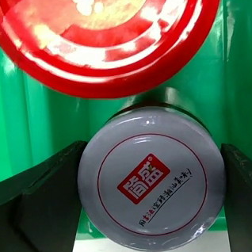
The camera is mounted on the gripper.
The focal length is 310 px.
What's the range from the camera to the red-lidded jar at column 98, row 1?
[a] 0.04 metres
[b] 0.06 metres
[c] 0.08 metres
c
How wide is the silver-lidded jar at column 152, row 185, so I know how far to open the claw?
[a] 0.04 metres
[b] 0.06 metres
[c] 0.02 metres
b
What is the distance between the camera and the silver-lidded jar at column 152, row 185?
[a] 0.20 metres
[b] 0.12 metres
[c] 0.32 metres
b
